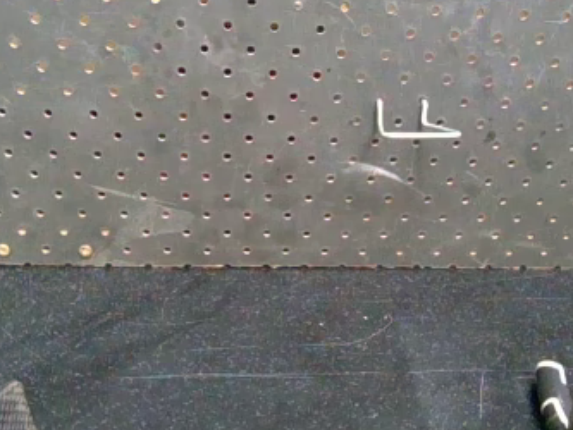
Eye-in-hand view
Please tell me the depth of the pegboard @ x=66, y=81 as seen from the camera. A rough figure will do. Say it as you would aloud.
three hundred sixteen millimetres

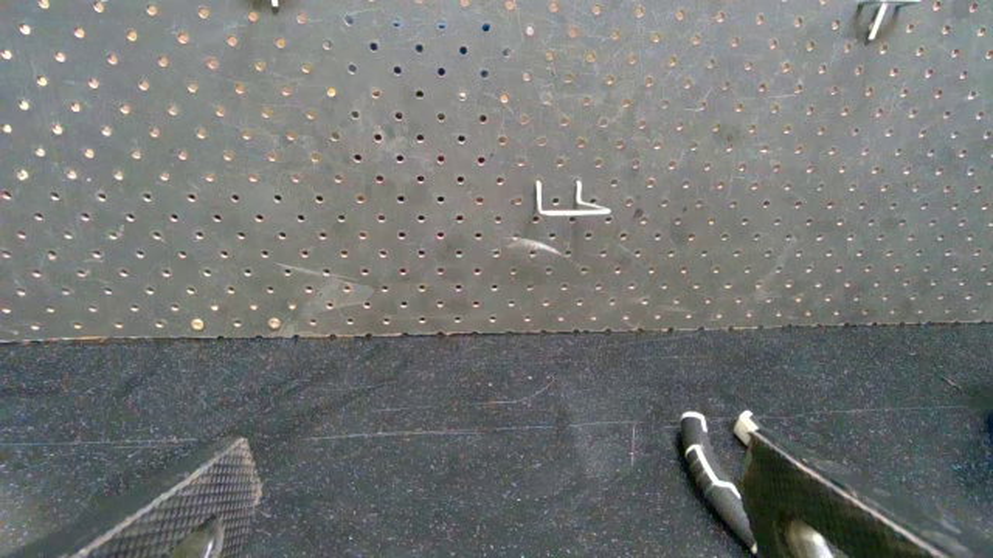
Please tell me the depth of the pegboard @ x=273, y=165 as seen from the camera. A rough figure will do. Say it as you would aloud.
three hundred ten millimetres

